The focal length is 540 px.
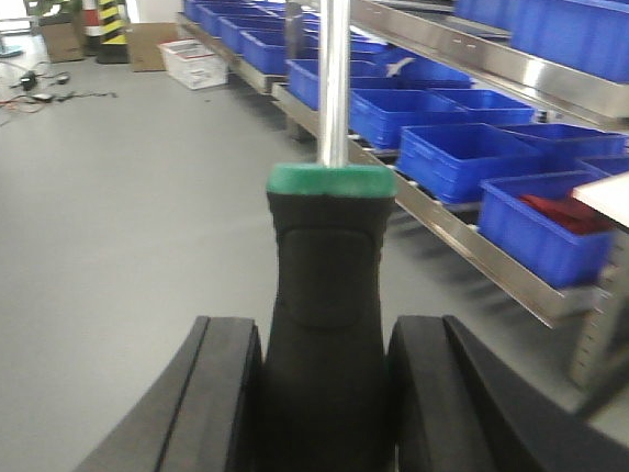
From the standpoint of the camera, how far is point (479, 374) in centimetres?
9.0

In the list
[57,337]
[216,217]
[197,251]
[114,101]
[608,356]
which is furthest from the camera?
[114,101]

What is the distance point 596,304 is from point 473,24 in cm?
90.6

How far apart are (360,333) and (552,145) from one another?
1.993 meters

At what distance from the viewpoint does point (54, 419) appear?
1.496 meters

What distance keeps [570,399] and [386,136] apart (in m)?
1.103

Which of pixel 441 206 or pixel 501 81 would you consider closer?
pixel 501 81

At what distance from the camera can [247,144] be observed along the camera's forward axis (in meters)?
2.991

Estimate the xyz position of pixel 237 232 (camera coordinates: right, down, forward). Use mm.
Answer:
(-318, -17, 2259)

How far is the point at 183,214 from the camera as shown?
7.784ft

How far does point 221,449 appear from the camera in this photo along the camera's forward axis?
0.255 ft

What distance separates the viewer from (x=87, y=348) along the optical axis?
5.615ft

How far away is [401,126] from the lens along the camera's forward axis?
209.7 cm

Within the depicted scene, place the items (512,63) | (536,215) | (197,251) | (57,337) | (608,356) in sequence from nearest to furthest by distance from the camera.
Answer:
(512,63) → (536,215) → (608,356) → (57,337) → (197,251)

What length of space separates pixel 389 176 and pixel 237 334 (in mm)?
43

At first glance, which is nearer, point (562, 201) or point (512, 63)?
point (512, 63)

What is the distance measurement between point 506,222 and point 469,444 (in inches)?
59.05

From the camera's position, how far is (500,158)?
1.745 meters

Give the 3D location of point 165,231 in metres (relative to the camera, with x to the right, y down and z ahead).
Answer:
(-0.616, -0.022, 2.265)

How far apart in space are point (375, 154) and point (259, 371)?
78.64 inches

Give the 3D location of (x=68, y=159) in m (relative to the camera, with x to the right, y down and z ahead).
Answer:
(-1.260, -0.394, 2.819)

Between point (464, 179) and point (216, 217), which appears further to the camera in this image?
point (216, 217)

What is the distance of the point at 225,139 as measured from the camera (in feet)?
9.996
